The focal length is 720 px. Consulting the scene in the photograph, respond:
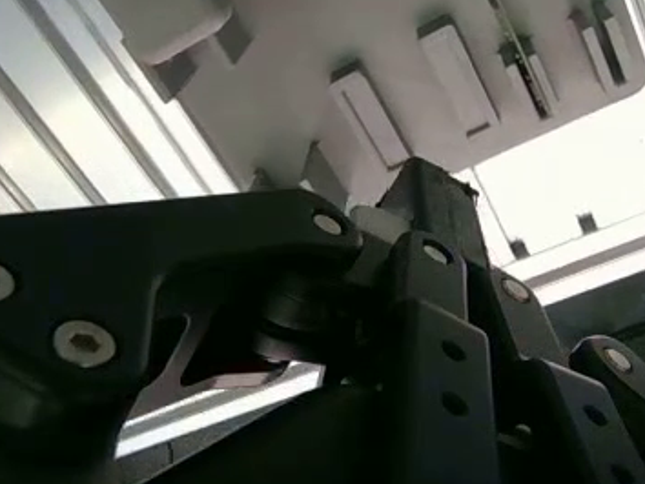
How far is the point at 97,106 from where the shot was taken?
383 millimetres

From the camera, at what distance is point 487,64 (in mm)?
335

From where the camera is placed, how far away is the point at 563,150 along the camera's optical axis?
1.196 feet

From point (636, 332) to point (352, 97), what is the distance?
123.8 cm

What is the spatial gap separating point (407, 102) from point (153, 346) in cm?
27.3

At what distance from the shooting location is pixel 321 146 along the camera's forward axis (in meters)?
0.370

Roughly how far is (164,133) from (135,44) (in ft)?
0.588

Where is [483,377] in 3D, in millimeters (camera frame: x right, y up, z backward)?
(21, -18, -93)

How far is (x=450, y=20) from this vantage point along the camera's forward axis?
1.056 ft

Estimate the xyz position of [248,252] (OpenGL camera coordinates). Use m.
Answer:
(-0.010, -0.001, -0.103)

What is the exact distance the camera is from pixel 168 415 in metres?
0.497

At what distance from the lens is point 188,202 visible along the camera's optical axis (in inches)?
4.18

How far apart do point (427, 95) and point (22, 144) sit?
0.218 m

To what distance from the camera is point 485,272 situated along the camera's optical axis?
0.130 m

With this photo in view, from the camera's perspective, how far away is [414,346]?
92 mm

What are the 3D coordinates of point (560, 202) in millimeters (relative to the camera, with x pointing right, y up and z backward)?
(128, 21, -381)

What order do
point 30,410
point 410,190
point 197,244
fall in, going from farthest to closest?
point 410,190 > point 197,244 > point 30,410

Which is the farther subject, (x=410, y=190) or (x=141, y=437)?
(x=141, y=437)

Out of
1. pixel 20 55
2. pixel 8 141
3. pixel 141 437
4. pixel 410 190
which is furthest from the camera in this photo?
pixel 141 437

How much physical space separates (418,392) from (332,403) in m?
0.011

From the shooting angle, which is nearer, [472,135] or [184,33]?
[184,33]

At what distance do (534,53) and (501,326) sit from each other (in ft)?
0.791

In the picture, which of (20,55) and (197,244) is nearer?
(197,244)
